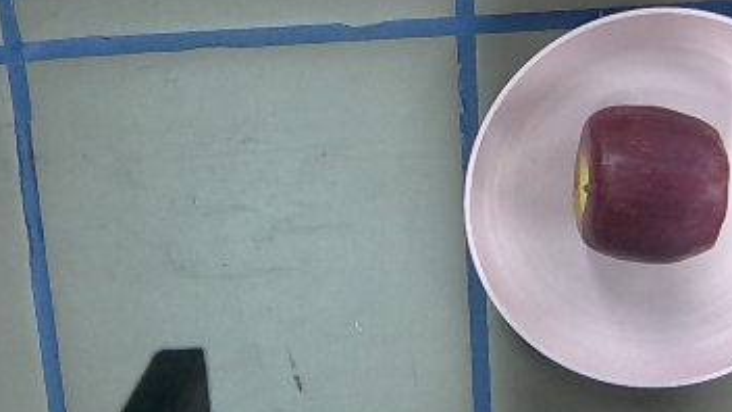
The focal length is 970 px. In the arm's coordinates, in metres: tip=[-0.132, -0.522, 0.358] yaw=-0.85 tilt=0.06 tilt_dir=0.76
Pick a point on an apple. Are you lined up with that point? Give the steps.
Apple: pixel (654, 167)
Where the gripper would land: (468, 110)
Offset right in the picture ~ 0.082 m
Offset up in the picture ~ -0.017 m
Picture right, in the arm's axes = (cos(yaw), sin(yaw)) = (cos(-0.85), sin(-0.85)) = (0.660, -0.751)
Picture up, in the arm's axes = (-sin(yaw), cos(yaw)) = (0.751, 0.660)
Move = offset right * picture right + offset up * picture up = 0.082 * (0.660, -0.751) + (-0.017) * (0.751, 0.660) = (0.041, -0.073) m
Target = tip + move = (-0.132, -0.522) + (0.041, -0.073) = (-0.091, -0.595) m
Distance to move = sqrt(0.041**2 + (-0.073)**2) = 0.084 m
Lined up (within 0.02 m)? 0.084 >= 0.02, so no
